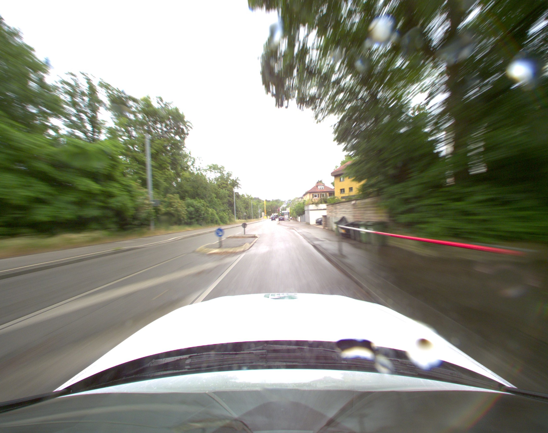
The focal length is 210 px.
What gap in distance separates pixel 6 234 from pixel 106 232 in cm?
389

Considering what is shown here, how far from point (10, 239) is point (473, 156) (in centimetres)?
1825

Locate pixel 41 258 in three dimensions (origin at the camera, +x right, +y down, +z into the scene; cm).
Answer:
(-846, 152, 735)

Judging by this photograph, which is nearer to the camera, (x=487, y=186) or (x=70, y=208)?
(x=487, y=186)

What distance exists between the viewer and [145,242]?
41.3 feet

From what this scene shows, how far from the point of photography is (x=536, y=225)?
481 cm

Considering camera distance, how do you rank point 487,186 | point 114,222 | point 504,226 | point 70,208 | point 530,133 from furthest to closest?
1. point 114,222
2. point 70,208
3. point 487,186
4. point 504,226
5. point 530,133

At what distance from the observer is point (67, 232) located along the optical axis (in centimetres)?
1098

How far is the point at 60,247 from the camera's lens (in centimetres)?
991

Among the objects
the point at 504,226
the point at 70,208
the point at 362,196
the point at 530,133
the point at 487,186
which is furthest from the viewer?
the point at 70,208

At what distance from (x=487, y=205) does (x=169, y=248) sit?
39.0 feet

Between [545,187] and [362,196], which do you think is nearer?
[545,187]

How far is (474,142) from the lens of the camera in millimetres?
4792

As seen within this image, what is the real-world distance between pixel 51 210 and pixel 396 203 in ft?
51.9

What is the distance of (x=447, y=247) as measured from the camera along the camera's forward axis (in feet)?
19.8

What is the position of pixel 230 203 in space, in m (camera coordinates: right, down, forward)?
(-13.89, -3.52, 60.32)

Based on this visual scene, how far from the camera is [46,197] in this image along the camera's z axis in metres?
10.3

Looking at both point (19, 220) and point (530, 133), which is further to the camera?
point (19, 220)

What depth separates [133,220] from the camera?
15.6 meters

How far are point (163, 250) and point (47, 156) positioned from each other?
8170 mm

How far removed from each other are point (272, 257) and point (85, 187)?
456 inches

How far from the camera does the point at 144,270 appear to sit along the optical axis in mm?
5911

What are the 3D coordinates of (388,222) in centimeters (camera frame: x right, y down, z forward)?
(488, 32, 903)
